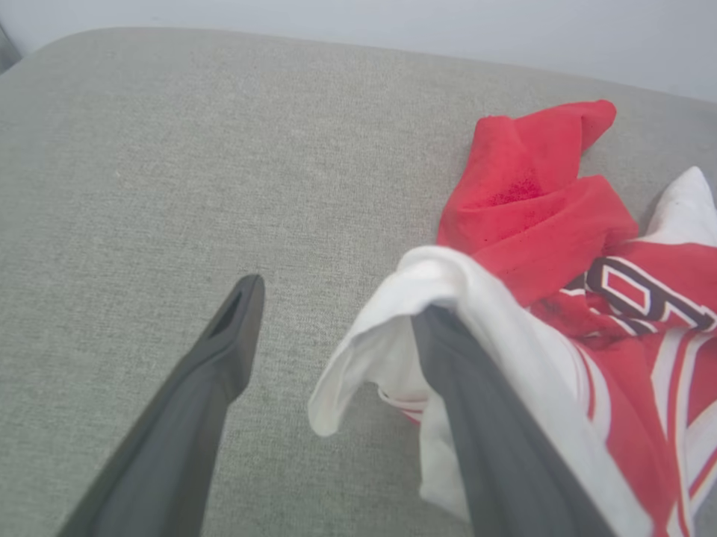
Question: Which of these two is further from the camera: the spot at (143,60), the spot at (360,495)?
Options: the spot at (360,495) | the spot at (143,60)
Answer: the spot at (143,60)

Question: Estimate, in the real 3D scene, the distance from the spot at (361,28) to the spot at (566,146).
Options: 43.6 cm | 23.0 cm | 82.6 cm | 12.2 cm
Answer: 43.6 cm

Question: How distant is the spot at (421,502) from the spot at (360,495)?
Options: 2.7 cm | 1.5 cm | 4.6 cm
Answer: 2.7 cm

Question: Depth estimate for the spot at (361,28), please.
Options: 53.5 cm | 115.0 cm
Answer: 53.5 cm

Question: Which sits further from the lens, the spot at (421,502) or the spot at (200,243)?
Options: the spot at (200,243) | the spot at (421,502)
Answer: the spot at (200,243)

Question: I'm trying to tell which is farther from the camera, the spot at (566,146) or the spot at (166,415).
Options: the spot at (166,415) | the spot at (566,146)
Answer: the spot at (566,146)

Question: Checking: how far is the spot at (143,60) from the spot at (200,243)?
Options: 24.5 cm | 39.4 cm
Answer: 24.5 cm

